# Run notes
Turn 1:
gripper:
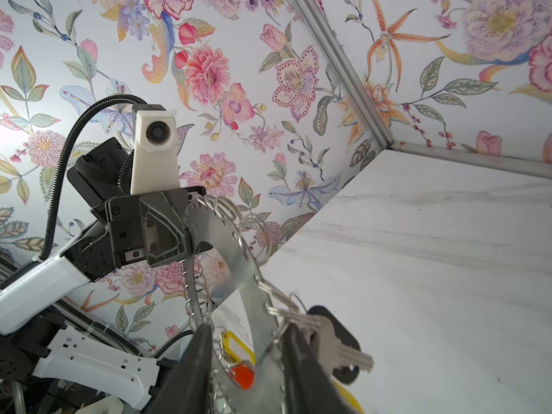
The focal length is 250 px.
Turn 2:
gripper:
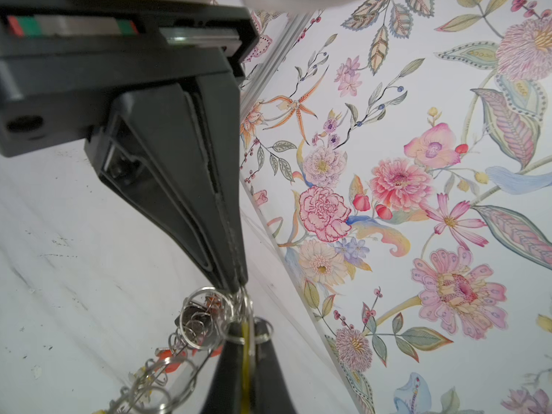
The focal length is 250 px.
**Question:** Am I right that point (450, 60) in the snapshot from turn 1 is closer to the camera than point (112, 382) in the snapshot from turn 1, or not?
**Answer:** no

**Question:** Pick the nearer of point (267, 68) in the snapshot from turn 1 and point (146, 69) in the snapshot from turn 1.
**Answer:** Point (146, 69) in the snapshot from turn 1 is closest.

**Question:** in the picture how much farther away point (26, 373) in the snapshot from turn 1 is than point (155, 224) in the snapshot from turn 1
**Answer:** Roughly 12.3 centimeters farther from the camera.

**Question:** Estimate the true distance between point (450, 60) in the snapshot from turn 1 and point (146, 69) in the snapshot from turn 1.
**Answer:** That's roughly 65.1 centimeters.

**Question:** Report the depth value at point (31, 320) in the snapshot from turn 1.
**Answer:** 34.3 centimeters from the camera.

